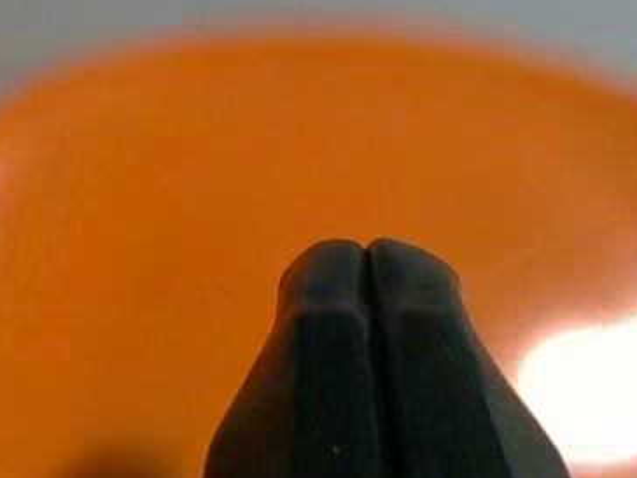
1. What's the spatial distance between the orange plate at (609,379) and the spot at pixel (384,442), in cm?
Roughly 11.9 cm in a straight line.
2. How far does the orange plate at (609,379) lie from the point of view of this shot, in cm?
Roughly 16.6 cm from the viewpoint.
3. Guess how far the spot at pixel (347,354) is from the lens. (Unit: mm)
The spot at pixel (347,354) sits about 71 mm away.
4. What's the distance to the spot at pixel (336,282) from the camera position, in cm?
Maybe 8.7 cm.
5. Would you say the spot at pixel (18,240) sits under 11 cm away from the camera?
no
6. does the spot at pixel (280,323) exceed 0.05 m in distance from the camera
yes
